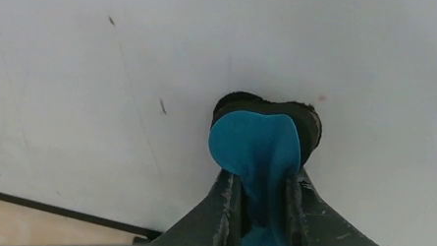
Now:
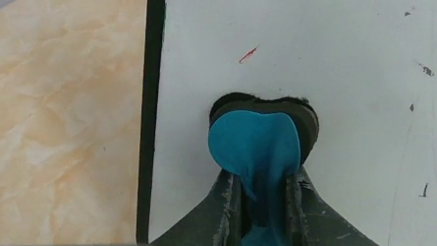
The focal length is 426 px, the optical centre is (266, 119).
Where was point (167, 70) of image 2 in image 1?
moved
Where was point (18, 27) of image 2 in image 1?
out of view
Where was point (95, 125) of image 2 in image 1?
out of view
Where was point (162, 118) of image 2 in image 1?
moved
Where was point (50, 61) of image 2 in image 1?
out of view
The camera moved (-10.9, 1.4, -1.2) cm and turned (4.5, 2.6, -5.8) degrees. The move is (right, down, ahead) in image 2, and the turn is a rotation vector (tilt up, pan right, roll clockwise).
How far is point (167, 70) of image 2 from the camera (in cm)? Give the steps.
In image 1: it moved, so can't triangulate
Depth ≈ 14.4 cm
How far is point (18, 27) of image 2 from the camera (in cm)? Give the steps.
In image 1: out of view, so can't triangulate
Depth ≈ 27.7 cm
